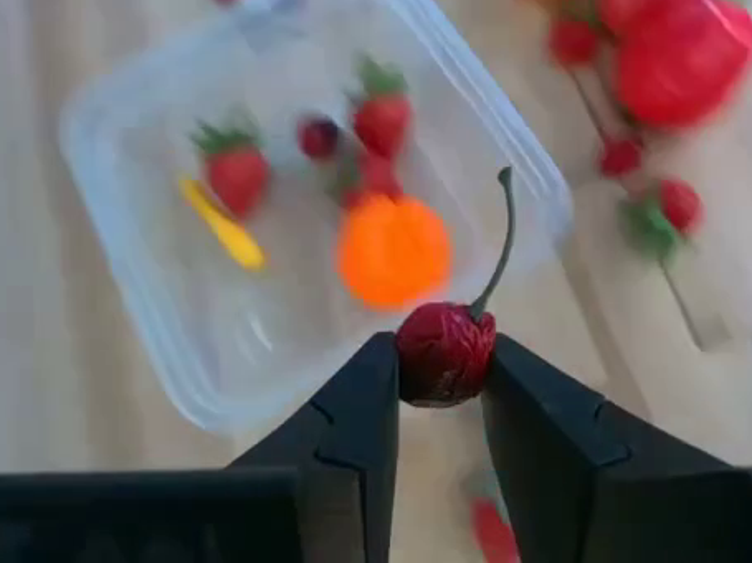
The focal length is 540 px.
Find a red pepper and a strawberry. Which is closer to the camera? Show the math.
Red pepper: pixel (688, 56), depth ≈ 23.5 cm
Strawberry: pixel (382, 116), depth ≈ 26.1 cm
Comparison: 23.5 < 26.1
Answer: red pepper
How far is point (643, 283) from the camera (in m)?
0.26
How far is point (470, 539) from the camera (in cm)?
23.6
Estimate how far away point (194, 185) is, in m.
0.28
